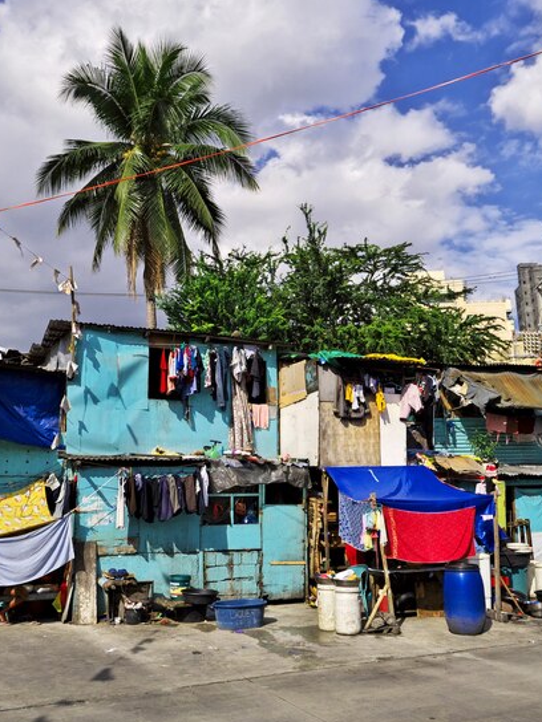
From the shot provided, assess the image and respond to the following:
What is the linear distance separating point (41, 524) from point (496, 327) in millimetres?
21627

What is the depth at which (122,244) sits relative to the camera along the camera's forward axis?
19.3 meters

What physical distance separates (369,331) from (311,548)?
12.1 meters

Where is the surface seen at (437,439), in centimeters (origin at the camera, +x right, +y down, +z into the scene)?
(475, 225, 1979)

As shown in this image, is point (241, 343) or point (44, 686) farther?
point (241, 343)

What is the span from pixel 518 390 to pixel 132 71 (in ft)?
49.1

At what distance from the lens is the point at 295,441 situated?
683 inches

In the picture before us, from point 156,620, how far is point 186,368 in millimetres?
5516

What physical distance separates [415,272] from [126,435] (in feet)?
69.4

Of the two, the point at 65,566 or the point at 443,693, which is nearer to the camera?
the point at 443,693

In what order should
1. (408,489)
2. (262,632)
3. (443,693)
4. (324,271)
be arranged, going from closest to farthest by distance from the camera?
(443,693) → (262,632) → (408,489) → (324,271)

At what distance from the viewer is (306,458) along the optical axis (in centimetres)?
1693

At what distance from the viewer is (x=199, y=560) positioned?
15.7 metres

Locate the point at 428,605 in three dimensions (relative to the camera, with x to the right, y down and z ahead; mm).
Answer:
(3371, 5250, 14938)

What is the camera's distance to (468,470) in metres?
17.9

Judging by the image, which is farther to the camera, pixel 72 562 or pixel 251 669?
pixel 72 562

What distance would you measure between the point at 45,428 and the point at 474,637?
10.1 m

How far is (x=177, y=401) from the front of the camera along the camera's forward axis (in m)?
16.4

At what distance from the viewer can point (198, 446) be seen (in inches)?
647

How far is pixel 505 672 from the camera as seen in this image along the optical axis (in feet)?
34.8

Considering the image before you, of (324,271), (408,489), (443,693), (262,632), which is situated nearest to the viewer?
(443,693)

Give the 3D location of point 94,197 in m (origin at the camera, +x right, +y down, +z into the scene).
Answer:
(-5.47, -5.10, 21.20)

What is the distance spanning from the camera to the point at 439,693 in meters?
9.41
